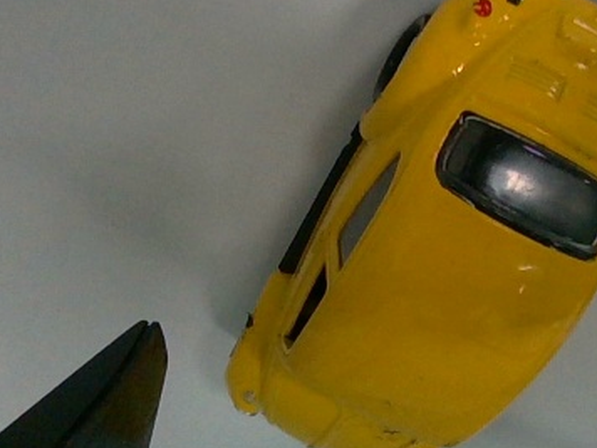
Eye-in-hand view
**Question:** lateral offset of the yellow beetle toy from the gripper fingers? (Unit: metres)
**Answer:** right by 0.006

**Question:** Give the up/down error between the gripper's forward axis and the yellow beetle toy, measured in the wrist camera view. (Unit: metres)
**Answer:** up by 0.015

